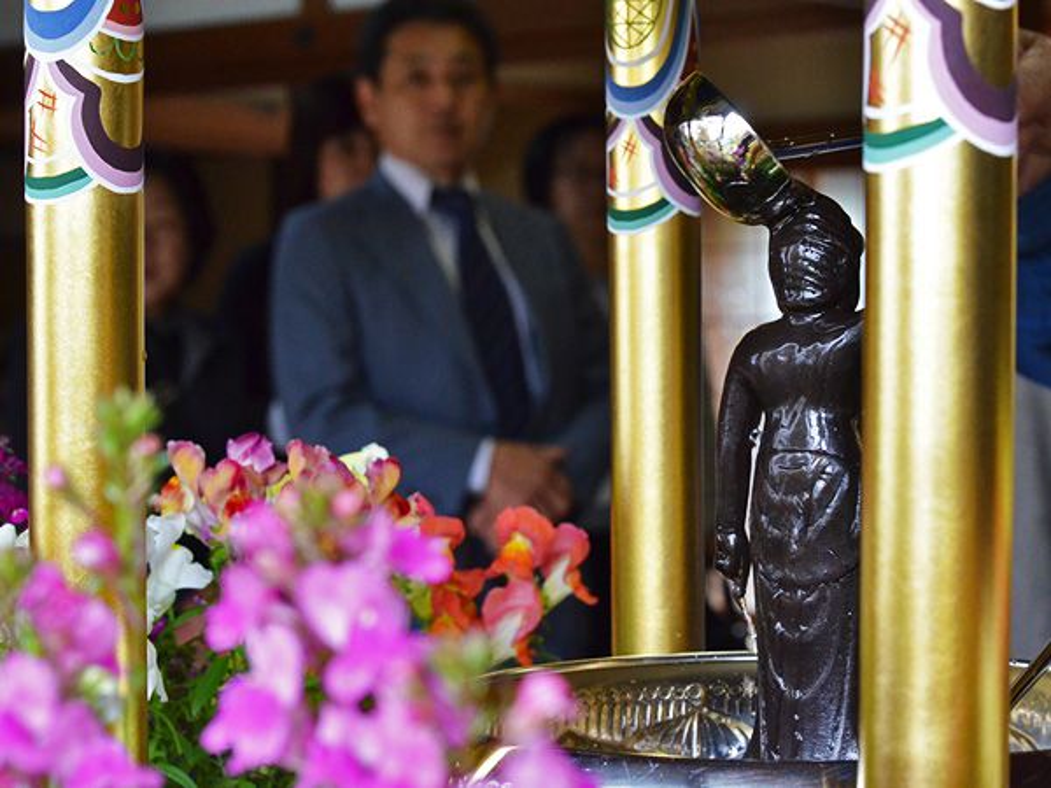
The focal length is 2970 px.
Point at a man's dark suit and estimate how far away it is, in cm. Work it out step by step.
Location: (423, 344)
Edges: (275, 284), (608, 410)
Size in pixels = √((608 - 275)² + (410 - 284)²) = 356 px
Real size ≈ 52.0 cm
Depth = focal length · real size / size in pixels = 2970 · 52.0 / 356 = 433.8 cm
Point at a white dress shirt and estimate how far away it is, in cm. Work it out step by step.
Location: (449, 265)
Edges: (403, 160), (487, 482)
Size in pixels = √((487 - 403)² + (482 - 160)²) = 333 px
Real size ≈ 50.3 cm
Depth = focal length · real size / size in pixels = 2970 · 50.3 / 333 = 448.6 cm
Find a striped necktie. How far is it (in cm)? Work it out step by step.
Location: (487, 312)
Edges: (452, 188), (521, 433)
Size in pixels = √((521 - 452)² + (433 - 188)²) = 255 px
Real size ≈ 37.7 cm
Depth = focal length · real size / size in pixels = 2970 · 37.7 / 255 = 439.1 cm
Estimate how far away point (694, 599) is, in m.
2.47
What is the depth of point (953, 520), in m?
2.08
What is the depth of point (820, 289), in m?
2.25
